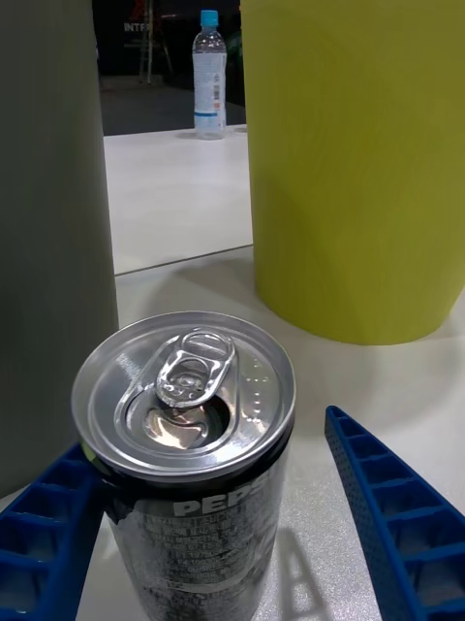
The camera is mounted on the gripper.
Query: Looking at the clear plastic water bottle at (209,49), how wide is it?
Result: I'd say 5.6 centimetres.
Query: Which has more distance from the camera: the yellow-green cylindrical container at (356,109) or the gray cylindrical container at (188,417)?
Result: I think the yellow-green cylindrical container.
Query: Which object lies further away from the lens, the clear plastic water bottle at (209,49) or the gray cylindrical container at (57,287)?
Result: The clear plastic water bottle sits farther back.
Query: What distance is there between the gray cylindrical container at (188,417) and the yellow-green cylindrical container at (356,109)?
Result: Close to 16.0 centimetres.
